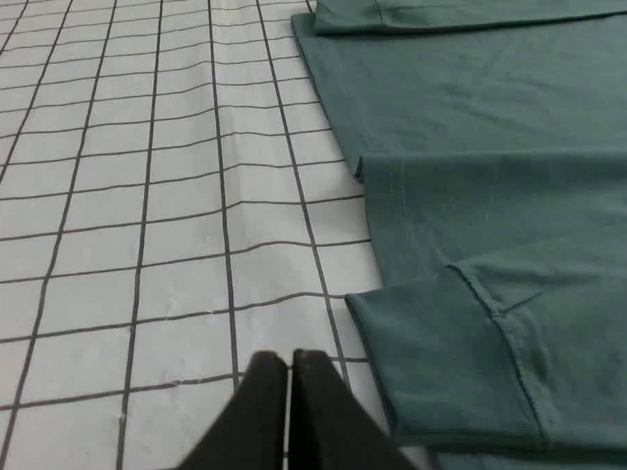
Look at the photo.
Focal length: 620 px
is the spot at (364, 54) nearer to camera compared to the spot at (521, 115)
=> no
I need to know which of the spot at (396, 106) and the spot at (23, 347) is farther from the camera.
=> the spot at (396, 106)
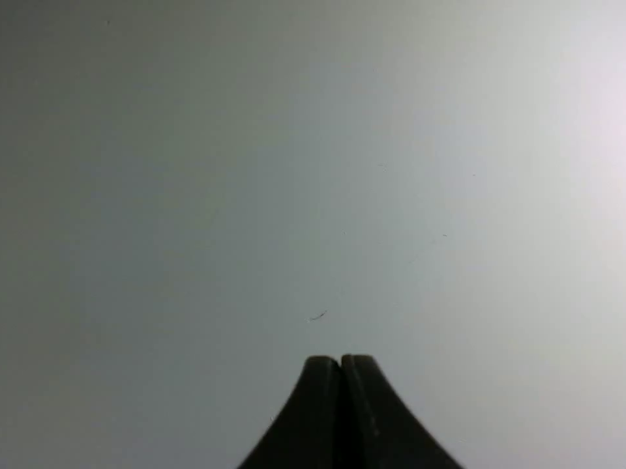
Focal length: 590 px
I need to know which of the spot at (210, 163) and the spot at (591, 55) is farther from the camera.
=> the spot at (591, 55)
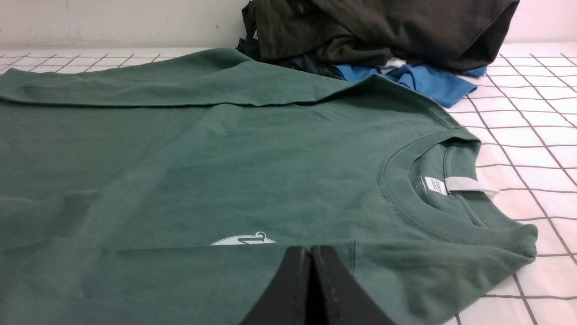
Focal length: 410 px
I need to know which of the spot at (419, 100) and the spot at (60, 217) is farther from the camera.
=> the spot at (419, 100)
